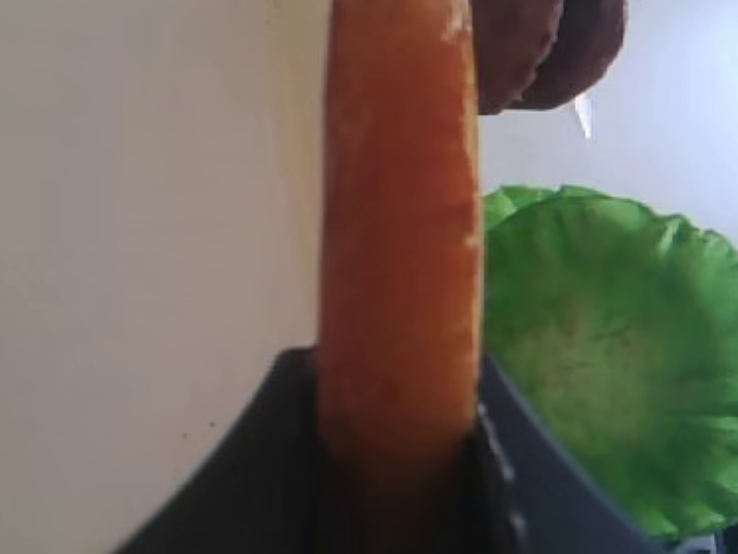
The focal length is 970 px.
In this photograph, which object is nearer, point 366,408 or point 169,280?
point 366,408

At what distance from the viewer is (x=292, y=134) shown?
30.4cm

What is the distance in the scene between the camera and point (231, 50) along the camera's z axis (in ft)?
0.938

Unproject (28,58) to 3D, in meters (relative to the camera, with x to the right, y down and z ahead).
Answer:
(-0.084, -0.054, 0.238)

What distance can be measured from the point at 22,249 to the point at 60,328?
0.022m

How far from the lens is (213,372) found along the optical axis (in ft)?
0.918

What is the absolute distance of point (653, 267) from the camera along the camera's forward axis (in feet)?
1.024

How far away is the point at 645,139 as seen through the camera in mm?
526

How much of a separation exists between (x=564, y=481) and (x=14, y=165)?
18.5 cm

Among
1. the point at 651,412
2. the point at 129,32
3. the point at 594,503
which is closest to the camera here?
the point at 594,503

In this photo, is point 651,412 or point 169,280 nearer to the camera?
point 169,280

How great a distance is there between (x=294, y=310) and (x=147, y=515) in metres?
0.074

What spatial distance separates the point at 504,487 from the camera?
0.087 metres

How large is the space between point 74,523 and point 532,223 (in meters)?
0.169

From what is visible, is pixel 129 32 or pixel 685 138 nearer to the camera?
pixel 129 32

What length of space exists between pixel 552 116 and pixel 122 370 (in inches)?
10.33

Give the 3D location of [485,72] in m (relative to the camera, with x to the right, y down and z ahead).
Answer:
(0.035, -0.062, 0.291)

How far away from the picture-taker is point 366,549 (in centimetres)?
9.5

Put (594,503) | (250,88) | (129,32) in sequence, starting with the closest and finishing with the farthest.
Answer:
(594,503)
(129,32)
(250,88)

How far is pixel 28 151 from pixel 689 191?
0.426 m

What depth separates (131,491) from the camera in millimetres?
259

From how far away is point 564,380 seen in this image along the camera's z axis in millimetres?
334

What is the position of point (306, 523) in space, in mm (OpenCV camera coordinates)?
(-6, 22, 92)
